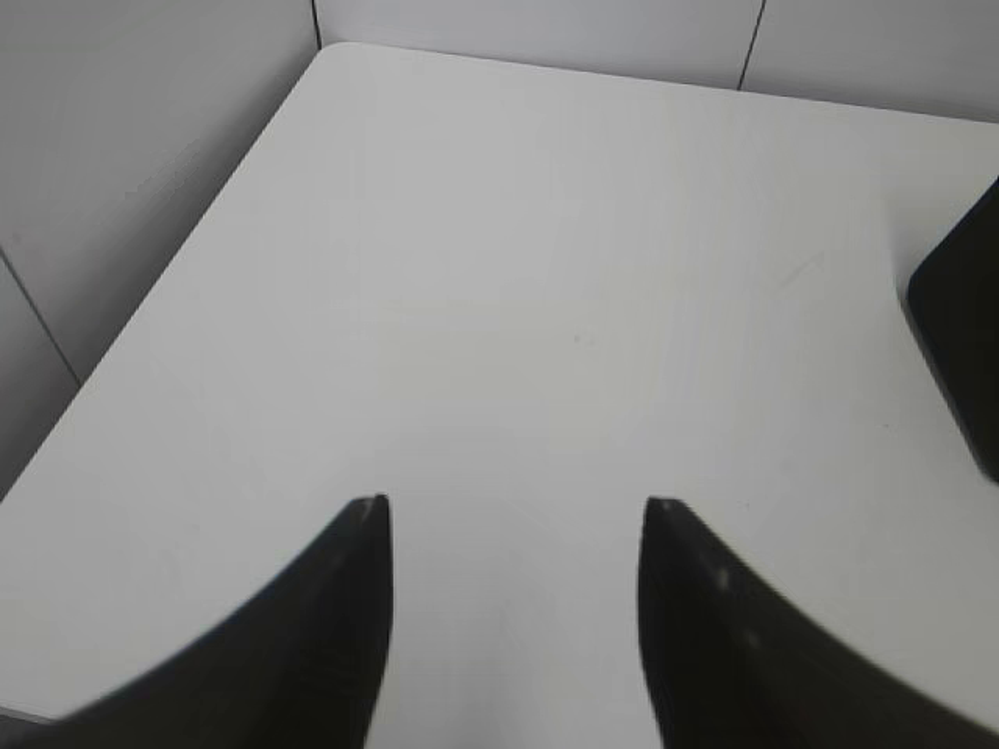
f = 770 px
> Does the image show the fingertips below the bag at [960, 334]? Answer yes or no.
Yes.
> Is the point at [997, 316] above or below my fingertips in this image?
In the image, the point at [997, 316] is above the fingertips.
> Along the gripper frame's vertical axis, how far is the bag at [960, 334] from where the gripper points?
It's 7.1 cm down in the gripper's frame.
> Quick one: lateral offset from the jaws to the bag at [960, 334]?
24.6 cm to the right, approximately.
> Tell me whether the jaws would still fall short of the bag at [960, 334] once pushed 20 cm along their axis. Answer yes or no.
Yes
